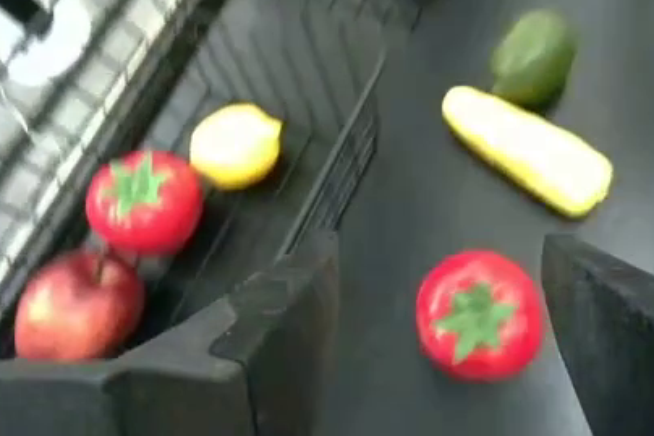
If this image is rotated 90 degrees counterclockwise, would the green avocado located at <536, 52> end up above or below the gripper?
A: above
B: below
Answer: A: above
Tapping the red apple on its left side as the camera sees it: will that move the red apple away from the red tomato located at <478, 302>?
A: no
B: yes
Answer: A: no
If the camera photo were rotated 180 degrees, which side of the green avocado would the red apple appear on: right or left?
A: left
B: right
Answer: B: right
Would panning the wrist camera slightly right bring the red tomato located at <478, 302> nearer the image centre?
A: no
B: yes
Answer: B: yes
